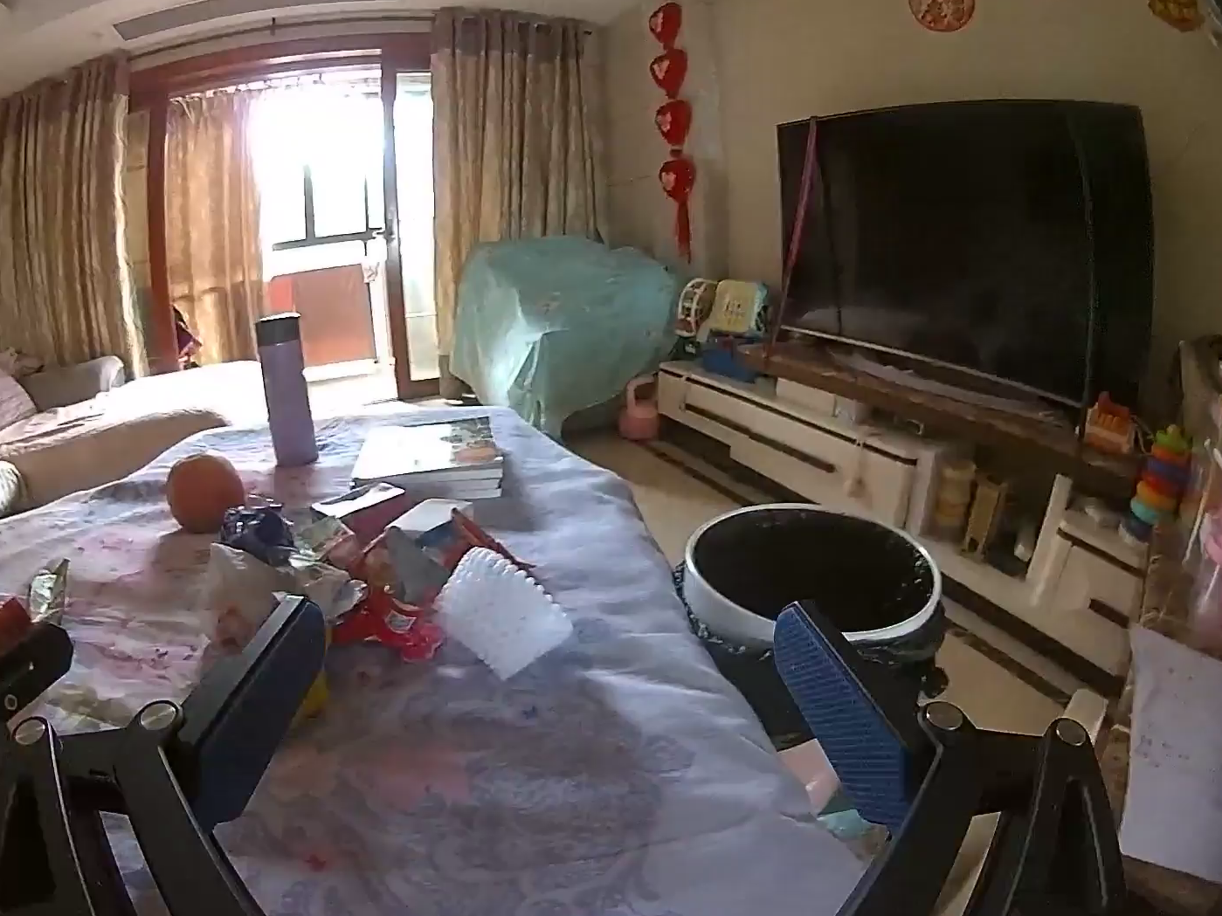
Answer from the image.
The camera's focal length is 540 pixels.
To reach the white foam block at pixel 493,609, the purple flask at pixel 280,333 would have to move horizontally in the image, toward the right.
The horizontal direction the purple flask at pixel 280,333 must move in the image to reach the TV at pixel 974,238 is right.
In image terms, the vertical direction the white foam block at pixel 493,609 must move to reach the purple flask at pixel 280,333 is up.
Vertical direction in the photo, the TV at pixel 974,238 to the white foam block at pixel 493,609: down.
depth from camera, the purple flask at pixel 280,333 vs the white foam block at pixel 493,609: farther
